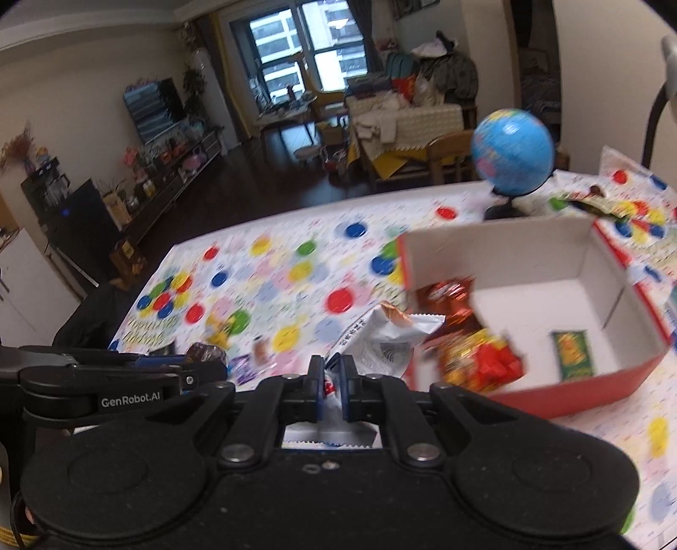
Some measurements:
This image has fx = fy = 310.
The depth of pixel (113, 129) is 2327 millimetres.
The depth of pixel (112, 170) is 2380 millimetres.
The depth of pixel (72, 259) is 1794 millimetres.
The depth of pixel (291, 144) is 3575 millimetres.
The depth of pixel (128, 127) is 2544 millimetres.
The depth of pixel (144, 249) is 2495 millimetres.
